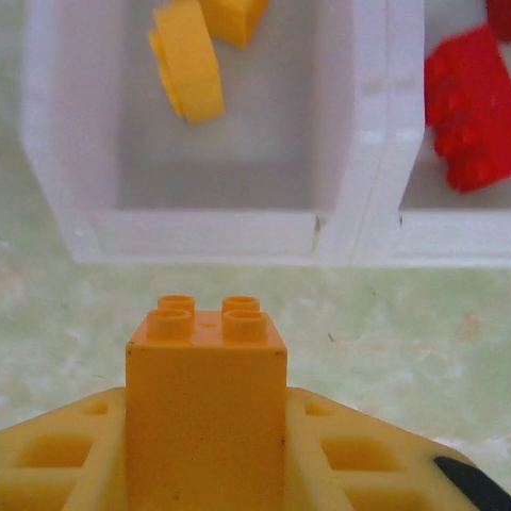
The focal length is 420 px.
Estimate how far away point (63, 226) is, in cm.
17.2
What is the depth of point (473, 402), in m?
0.20
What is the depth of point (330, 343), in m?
0.20
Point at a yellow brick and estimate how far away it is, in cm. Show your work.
Position in the image: (205, 394)
Edge pixels: (125, 403), (285, 403)
Apparent size = 285 - 125 = 160 px
True size ~ 3.1 cm
Depth = focal length * true size / apparent size = 420 * 3.1 / 160 = 8.1 cm
